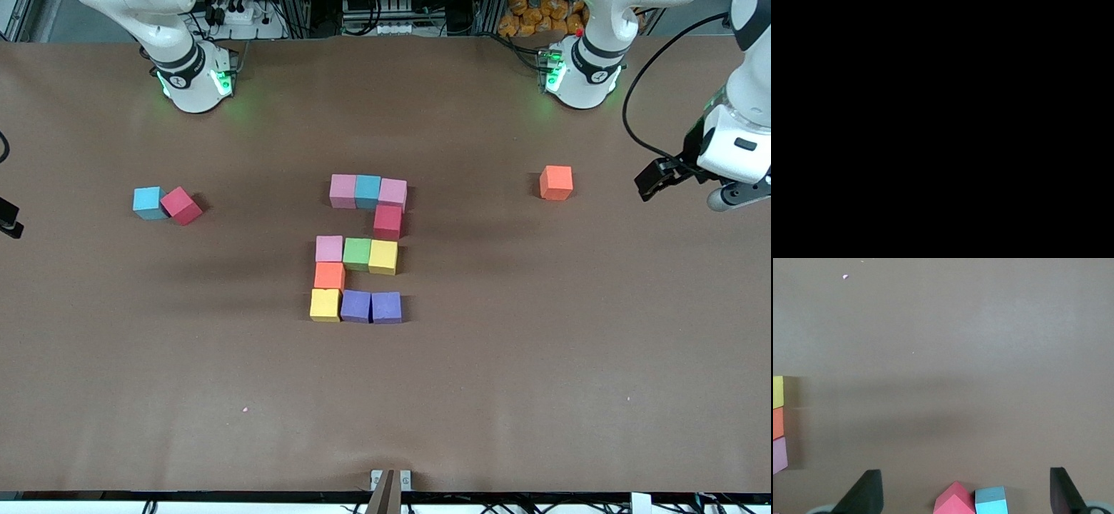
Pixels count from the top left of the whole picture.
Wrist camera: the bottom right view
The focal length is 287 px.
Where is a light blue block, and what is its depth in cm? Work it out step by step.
Location: (992, 508)
Edges: (976, 511), (1006, 506)
Size in the image = sqrt((1006 - 976)**2 + (511 - 506)**2) = 30 px
Actual size ~ 6.1 cm
Depth = focal length * actual size / size in the image = 287 * 6.1 / 30 = 58.4 cm
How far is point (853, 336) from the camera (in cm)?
58.1
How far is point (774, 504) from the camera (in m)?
0.597
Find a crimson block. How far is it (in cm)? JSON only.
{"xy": [954, 508], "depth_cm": 55.3}
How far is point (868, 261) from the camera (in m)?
0.573
